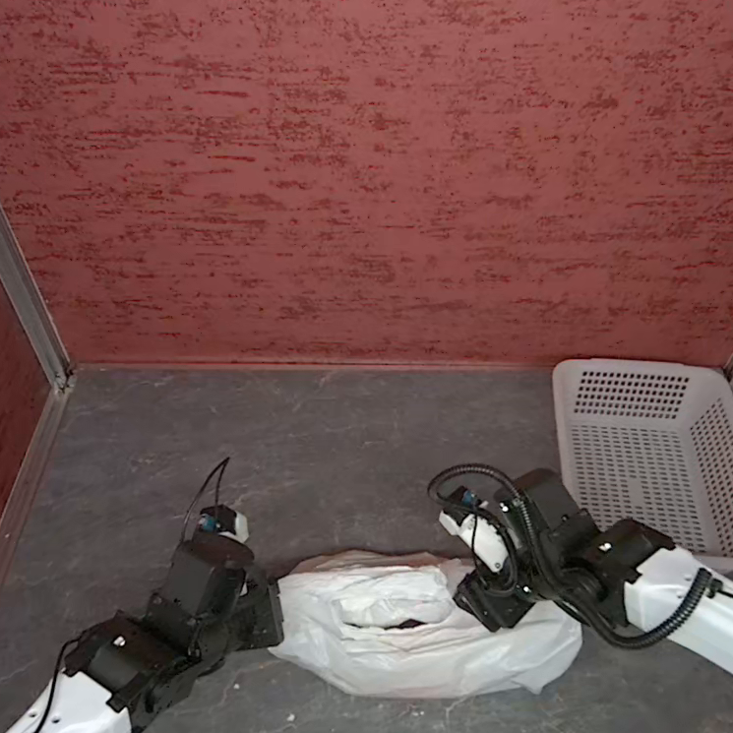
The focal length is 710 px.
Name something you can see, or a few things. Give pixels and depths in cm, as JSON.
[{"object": "white perforated plastic basket", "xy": [673, 439], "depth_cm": 114.4}]
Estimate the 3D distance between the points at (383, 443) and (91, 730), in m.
0.704
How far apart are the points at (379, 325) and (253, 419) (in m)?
0.263
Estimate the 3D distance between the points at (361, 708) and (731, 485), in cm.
60.1
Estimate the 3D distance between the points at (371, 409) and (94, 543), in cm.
47.6
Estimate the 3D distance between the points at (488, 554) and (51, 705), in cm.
44.0
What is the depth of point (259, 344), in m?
1.244
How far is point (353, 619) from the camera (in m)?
0.849
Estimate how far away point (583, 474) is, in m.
1.098
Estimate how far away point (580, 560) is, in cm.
61.3
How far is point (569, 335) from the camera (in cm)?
122.2
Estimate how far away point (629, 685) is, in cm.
89.7
